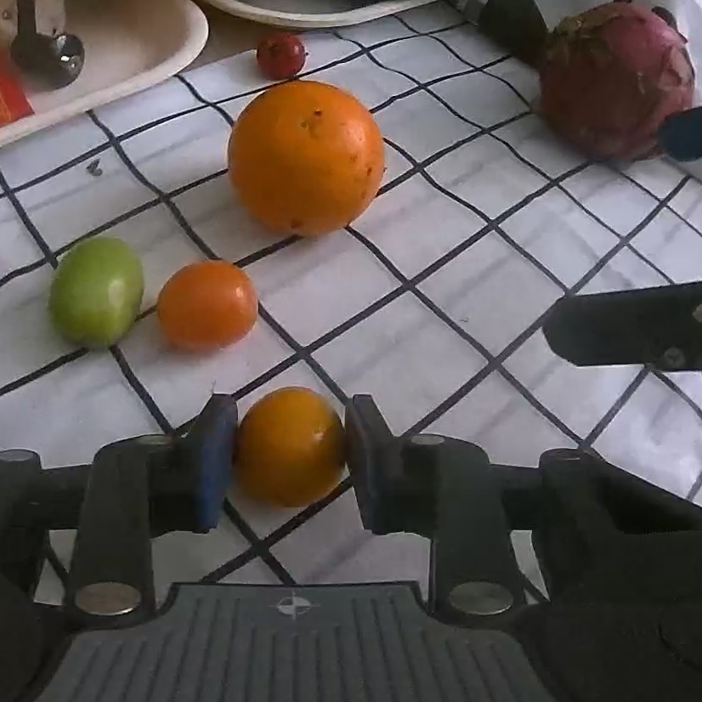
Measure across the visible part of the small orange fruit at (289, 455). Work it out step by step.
True size ≈ 3.1 cm
Opposite edges: (289, 387), (289, 508)
Size in pixels = 508 − 387 = 121 px
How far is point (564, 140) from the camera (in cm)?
27.4
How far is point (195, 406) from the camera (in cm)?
17.6
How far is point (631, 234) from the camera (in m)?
0.241
